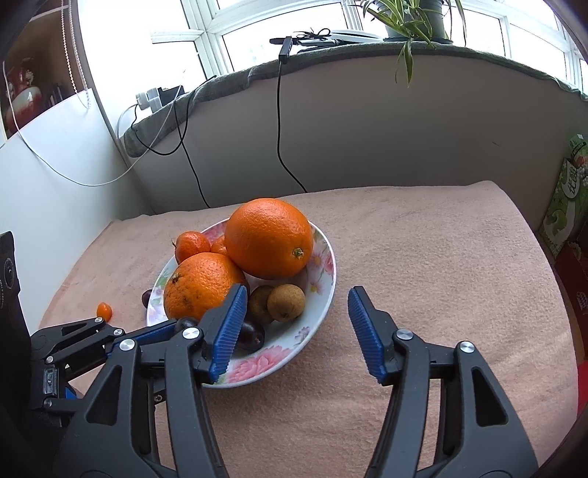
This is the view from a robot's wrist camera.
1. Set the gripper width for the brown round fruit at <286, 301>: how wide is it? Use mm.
about 26 millimetres
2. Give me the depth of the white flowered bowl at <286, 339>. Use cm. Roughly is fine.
about 14 centimetres
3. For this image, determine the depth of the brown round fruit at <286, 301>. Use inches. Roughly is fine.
about 6 inches
